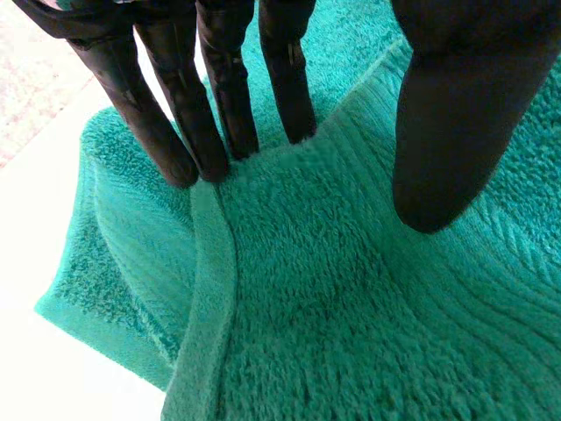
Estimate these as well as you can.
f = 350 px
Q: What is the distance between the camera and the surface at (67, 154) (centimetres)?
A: Approximately 39.7 cm
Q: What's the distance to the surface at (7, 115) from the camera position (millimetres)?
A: Approximately 441 mm
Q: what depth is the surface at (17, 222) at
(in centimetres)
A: Approximately 35.7 cm
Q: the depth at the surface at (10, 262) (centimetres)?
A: Approximately 32.4 cm
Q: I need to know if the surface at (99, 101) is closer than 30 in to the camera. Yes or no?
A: Yes
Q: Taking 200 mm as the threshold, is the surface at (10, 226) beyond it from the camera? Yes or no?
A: Yes
